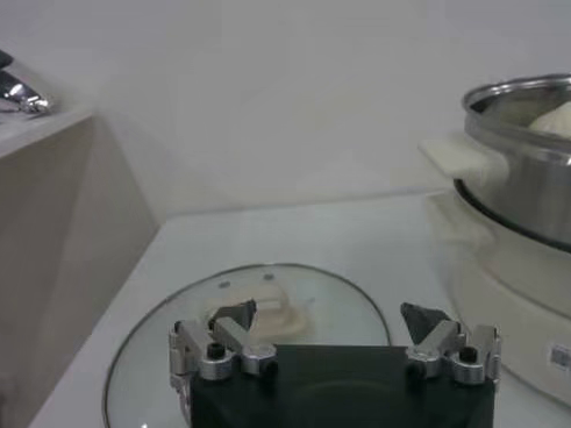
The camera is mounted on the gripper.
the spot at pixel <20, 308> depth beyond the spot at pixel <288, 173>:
16 cm.
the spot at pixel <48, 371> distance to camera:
90 cm.
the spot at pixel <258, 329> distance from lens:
37 cm.
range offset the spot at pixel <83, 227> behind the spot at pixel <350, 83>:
14 cm.
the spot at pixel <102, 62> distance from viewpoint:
60 cm.
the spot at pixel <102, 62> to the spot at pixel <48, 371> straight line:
71 cm.
